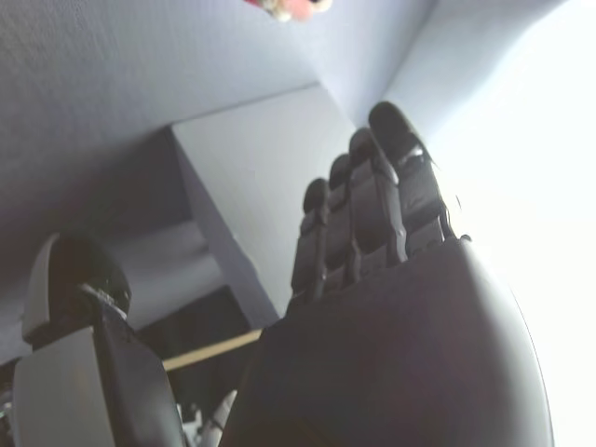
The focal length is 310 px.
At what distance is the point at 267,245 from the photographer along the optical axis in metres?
0.218

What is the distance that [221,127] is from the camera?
0.808 ft

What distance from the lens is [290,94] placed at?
0.914ft

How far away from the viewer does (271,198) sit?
234 mm

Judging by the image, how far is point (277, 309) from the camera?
0.662 feet

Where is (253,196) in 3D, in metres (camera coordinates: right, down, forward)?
(-0.049, -0.032, 0.231)

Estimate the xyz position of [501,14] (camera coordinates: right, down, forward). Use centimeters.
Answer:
(14.4, -17.6, 23.7)

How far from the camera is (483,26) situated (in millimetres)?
252

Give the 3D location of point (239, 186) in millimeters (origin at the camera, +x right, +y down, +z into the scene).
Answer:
(-60, -39, 230)

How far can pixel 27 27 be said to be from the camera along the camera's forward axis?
0.134 meters

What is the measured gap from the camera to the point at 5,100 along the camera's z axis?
0.505 feet

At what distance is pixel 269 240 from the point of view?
220mm
